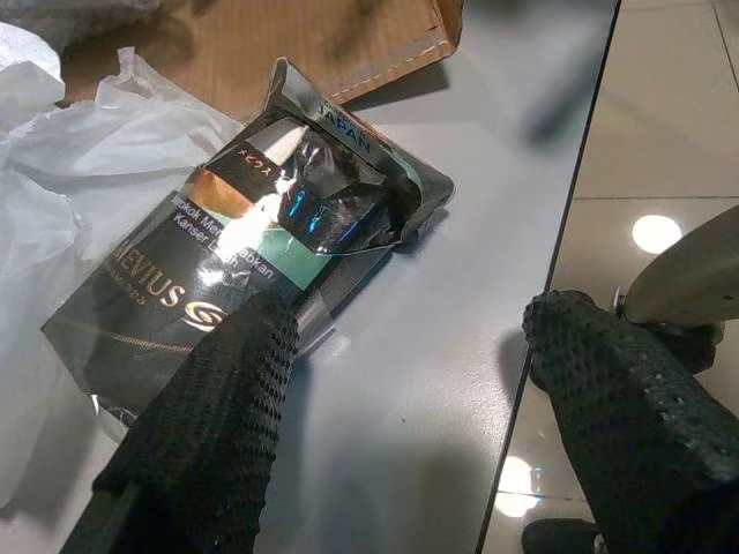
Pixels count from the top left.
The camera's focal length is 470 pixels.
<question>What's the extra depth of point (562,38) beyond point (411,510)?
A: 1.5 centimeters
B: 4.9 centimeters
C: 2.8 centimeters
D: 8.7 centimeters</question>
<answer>B</answer>
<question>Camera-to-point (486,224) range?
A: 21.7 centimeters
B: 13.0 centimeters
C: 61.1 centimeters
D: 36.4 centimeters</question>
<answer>B</answer>
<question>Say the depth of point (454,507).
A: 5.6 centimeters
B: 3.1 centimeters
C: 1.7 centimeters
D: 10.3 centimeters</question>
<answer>D</answer>
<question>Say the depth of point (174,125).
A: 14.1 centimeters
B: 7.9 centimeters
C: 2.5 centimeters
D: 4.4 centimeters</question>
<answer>A</answer>
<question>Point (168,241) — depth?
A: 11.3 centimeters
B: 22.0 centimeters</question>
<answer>A</answer>
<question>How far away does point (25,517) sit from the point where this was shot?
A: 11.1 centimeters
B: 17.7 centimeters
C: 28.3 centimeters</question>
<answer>A</answer>
